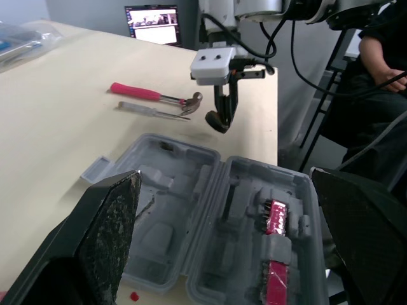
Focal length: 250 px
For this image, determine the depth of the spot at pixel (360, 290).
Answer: 73 mm.
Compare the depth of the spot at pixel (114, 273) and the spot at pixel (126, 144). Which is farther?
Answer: The spot at pixel (126, 144).
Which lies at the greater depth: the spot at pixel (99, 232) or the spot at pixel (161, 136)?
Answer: The spot at pixel (161, 136).
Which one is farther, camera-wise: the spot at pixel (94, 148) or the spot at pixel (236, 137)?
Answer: The spot at pixel (236, 137).
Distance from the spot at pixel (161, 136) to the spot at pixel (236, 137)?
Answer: 123 mm.
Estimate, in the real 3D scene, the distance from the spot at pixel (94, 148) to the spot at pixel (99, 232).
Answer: 301 mm.
